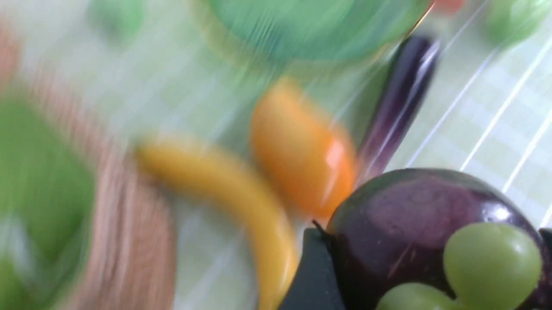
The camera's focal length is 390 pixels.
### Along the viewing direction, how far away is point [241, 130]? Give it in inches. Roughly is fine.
14 in.

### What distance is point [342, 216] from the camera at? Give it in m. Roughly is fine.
0.11 m.

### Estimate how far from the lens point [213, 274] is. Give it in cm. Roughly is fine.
31 cm.

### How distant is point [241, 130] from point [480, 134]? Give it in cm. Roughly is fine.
22 cm.

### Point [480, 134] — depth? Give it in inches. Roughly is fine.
14 in.

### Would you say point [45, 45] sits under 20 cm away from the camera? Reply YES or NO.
NO.

